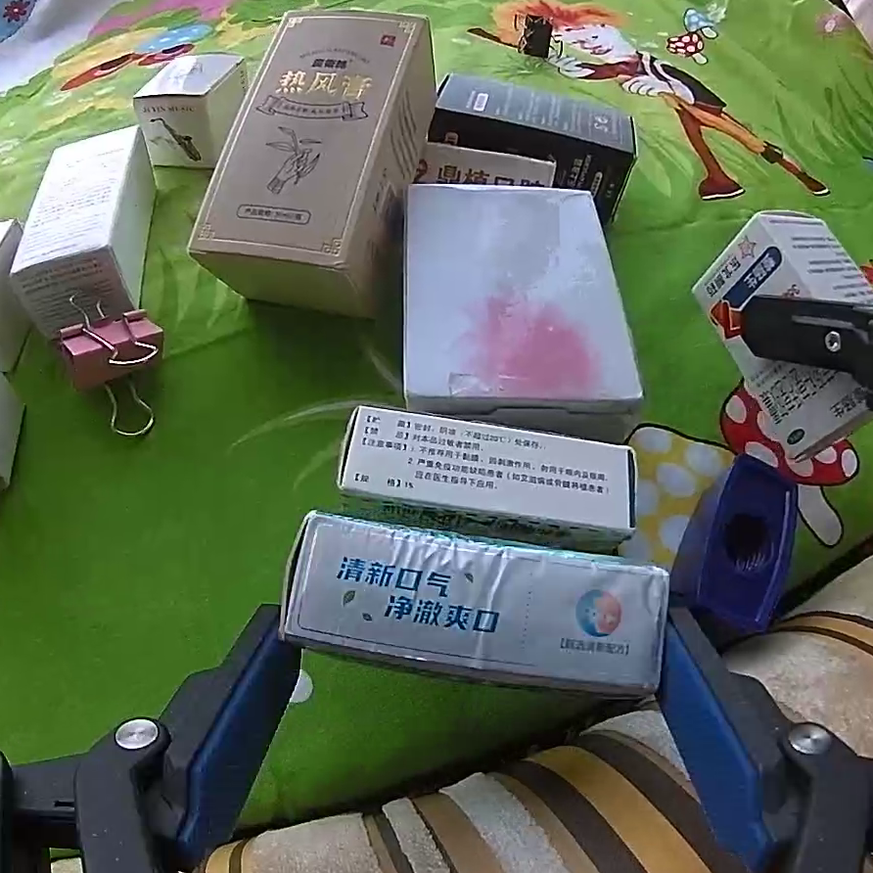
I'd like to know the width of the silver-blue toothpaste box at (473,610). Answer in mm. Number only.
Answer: 25
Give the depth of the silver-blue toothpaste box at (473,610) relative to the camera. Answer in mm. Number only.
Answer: 104
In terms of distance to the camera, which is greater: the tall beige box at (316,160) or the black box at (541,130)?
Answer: black box
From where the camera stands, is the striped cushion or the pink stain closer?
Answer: striped cushion
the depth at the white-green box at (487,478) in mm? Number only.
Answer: 145
